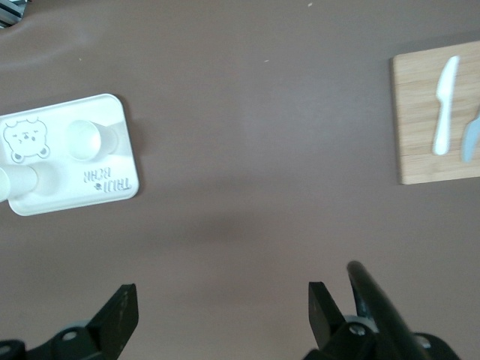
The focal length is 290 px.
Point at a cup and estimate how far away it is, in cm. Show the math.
Position in the image: (91, 140)
Opposite edges: (91, 121), (91, 160)
Size in the image = 160 - 121 = 39 px
True size: about 7.4 cm
Depth = focal length * true size / size in the image = 290 * 7.4 / 39 = 55.0 cm
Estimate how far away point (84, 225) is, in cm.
64.0
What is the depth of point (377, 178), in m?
0.563
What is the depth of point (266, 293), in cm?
61.6
